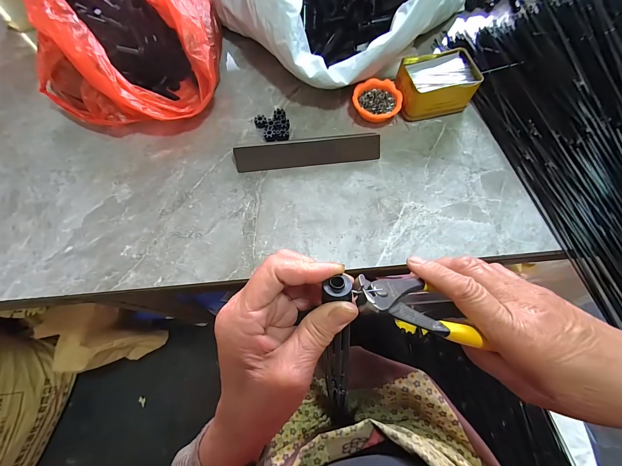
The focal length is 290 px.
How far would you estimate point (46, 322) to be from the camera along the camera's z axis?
743 millimetres

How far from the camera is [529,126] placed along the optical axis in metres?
0.464

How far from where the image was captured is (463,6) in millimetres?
583

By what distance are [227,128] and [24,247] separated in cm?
32.4

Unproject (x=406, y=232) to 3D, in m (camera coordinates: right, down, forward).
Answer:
(0.134, -0.001, 0.410)

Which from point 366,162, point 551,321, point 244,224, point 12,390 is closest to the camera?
point 551,321

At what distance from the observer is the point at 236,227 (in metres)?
0.407

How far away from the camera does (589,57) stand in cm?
45.0

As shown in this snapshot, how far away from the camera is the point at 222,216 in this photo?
0.413 metres

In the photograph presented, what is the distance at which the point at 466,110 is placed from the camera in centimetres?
49.7

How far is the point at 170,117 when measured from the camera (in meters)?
0.443

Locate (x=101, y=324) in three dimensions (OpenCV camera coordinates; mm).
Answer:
(-535, 233, 747)

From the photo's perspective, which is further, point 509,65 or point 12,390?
point 12,390

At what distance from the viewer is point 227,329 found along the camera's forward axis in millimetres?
173

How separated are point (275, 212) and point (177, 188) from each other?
0.493 ft

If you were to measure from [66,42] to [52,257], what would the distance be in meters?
0.296

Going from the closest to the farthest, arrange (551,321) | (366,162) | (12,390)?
1. (551,321)
2. (366,162)
3. (12,390)

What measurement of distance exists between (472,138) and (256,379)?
0.485 metres

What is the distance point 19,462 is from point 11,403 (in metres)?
0.199

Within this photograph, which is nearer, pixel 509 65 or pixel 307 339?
pixel 307 339

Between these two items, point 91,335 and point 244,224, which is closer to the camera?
point 244,224

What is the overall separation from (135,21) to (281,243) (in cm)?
42.8

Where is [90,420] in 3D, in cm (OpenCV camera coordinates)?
(-82.0, 69.7, 108.4)
